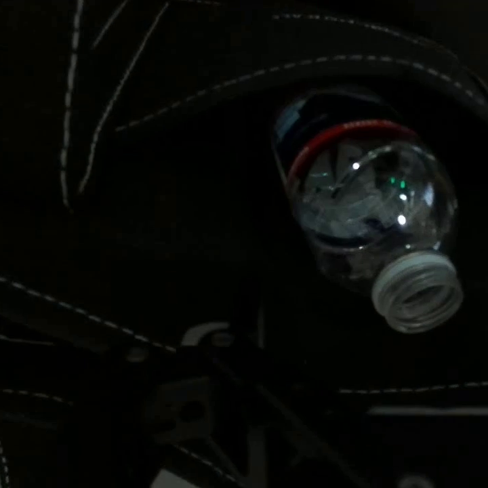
[request] the bottle broader than 23 millimetres
Return a boolean.
[reply] true
[request] camera to the bottle distance pls
[reply] Its depth is about 168 millimetres.
